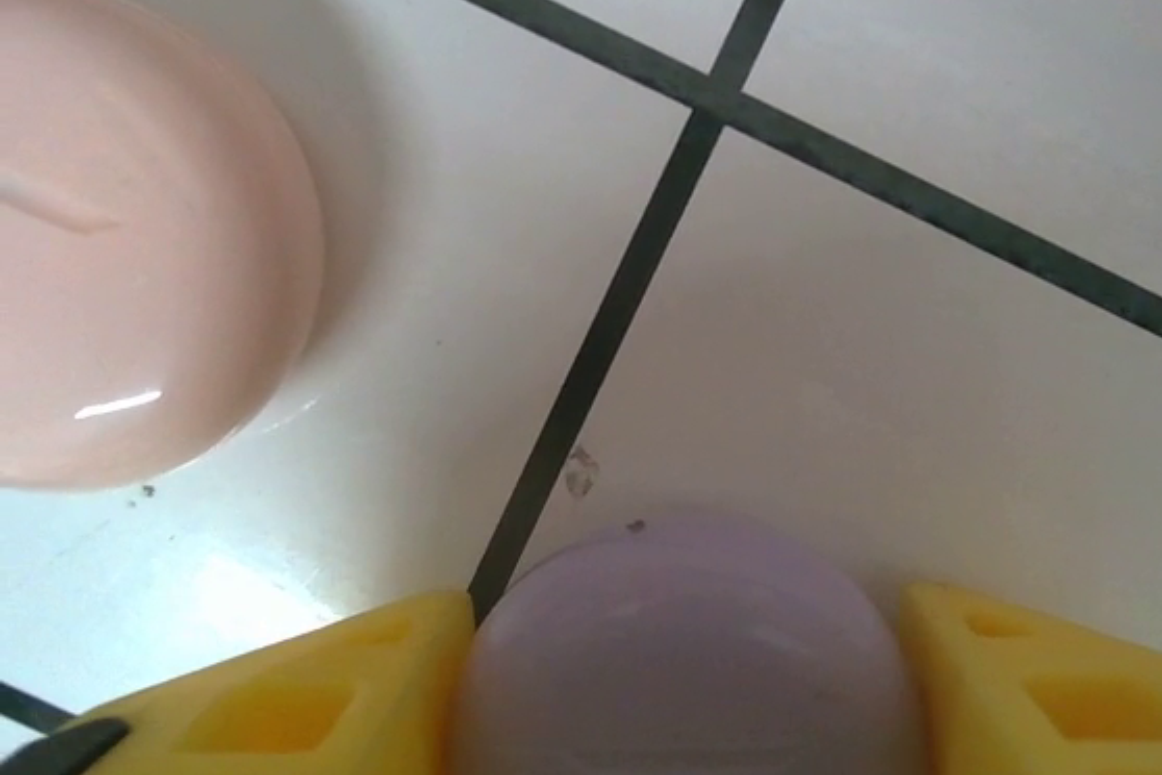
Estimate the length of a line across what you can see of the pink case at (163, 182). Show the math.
Real size ≈ 4.4 cm
Opposite edges: (163, 19), (163, 471)
Apparent size = 471 - 19 = 452 px
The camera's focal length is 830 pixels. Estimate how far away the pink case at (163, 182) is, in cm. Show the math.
Distance from the camera = focal length · real size / apparent size = 830 · 4.4 / 452 = 8.1 cm
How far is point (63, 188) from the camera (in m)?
0.07
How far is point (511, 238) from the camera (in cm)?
9.1
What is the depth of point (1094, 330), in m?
0.09
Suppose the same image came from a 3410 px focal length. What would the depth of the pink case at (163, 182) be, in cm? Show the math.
Distance from the camera = focal length · real size / apparent size = 3410 · 4.4 / 452 = 33.2 cm
